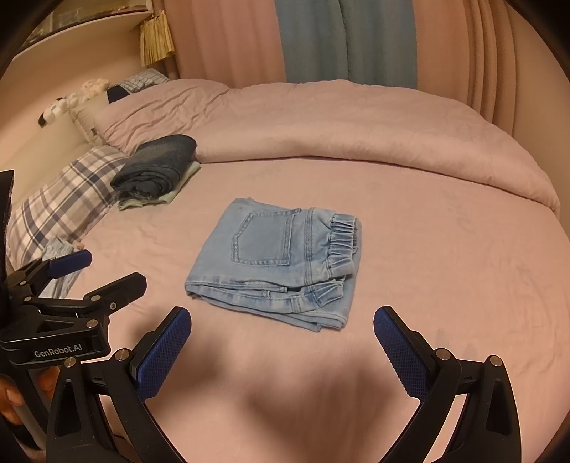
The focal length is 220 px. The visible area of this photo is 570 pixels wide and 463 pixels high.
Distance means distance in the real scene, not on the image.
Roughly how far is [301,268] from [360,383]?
144mm

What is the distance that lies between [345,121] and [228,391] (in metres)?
0.573

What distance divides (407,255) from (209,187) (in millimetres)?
428

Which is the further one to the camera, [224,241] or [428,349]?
[224,241]

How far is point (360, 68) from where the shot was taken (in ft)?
2.560

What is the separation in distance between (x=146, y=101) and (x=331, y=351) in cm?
106.1

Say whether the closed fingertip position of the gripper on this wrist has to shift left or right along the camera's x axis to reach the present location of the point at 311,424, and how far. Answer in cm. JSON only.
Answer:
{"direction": "right", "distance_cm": 2.5}

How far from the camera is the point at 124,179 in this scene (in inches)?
17.22

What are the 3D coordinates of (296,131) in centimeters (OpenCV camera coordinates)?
(3.3, -26.4, 47.8)

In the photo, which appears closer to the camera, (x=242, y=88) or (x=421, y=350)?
(x=421, y=350)

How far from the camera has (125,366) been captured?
0.056 metres

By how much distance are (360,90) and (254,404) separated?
3.410ft

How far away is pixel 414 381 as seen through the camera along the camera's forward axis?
2.42 inches

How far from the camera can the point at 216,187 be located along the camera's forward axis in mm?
472

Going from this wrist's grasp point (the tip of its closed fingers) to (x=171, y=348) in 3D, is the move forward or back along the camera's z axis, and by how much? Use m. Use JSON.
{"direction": "back", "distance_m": 0.048}

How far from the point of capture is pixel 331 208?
36.3 cm

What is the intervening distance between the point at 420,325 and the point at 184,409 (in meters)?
0.279

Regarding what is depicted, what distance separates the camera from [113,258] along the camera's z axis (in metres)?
0.357

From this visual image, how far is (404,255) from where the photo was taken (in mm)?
273

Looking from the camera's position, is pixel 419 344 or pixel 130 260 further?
pixel 130 260

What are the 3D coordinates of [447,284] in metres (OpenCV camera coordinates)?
(0.217, 0.055, 0.227)

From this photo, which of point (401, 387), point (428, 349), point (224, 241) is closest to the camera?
point (428, 349)

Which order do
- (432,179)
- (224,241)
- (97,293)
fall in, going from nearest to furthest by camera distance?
(97,293) < (224,241) < (432,179)

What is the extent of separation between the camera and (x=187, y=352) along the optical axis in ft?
0.720

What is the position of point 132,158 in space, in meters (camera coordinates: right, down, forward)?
(-0.413, -0.232, 0.469)

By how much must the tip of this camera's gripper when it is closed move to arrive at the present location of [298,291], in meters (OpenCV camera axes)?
(0.016, 0.020, 0.115)

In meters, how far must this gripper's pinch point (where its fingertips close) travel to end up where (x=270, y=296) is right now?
0.121
